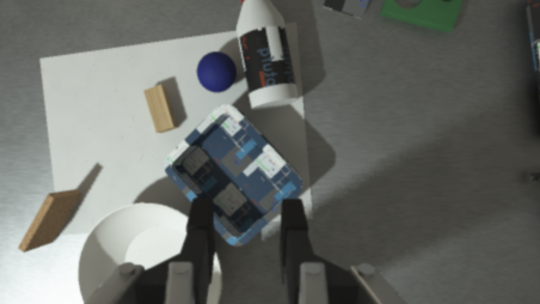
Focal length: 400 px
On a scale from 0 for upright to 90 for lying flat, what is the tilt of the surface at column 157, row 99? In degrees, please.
89°
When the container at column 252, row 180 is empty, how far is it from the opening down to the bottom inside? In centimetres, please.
3 cm
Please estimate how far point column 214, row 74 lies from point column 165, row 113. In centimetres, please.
8 cm
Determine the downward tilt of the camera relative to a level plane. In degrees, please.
84°
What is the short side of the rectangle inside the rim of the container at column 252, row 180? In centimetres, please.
8 cm
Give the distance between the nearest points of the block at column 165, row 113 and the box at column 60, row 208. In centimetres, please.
12 cm
